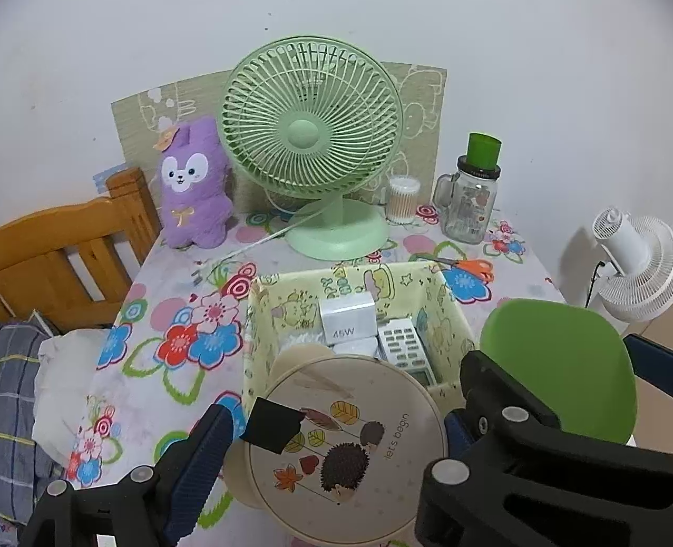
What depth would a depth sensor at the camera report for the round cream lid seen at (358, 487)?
3.6 inches

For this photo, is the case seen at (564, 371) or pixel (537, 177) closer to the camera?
the case seen at (564, 371)

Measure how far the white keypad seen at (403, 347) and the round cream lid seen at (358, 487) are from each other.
10.0 inches

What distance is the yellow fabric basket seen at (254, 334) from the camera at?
10.8 inches

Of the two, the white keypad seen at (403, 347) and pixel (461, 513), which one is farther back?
the white keypad seen at (403, 347)

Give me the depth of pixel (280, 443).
4.0 inches

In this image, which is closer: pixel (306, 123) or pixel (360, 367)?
pixel (360, 367)

